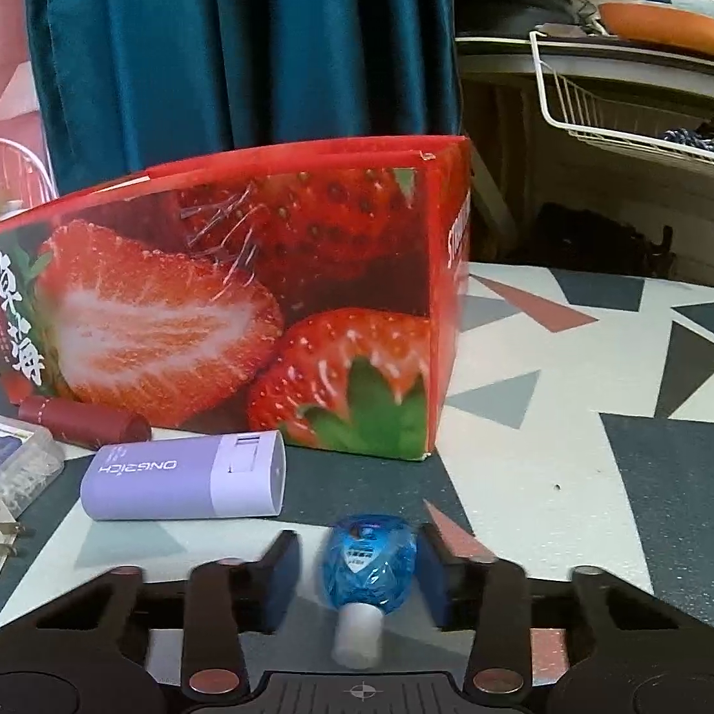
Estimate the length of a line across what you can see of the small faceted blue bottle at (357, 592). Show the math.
Real size: about 2.7 cm
Edge pixels: (324, 592), (408, 592)
Size in the image = 408 - 324 = 84 px
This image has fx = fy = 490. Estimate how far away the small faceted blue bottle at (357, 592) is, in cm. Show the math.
Distance from the camera = focal length * real size / size in the image = 490 * 2.7 / 84 = 15.8 cm
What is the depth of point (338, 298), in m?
0.18
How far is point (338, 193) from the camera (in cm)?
15.3
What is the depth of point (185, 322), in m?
0.20
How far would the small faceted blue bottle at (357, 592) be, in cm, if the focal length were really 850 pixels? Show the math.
Distance from the camera = focal length * real size / size in the image = 850 * 2.7 / 84 = 27.3 cm
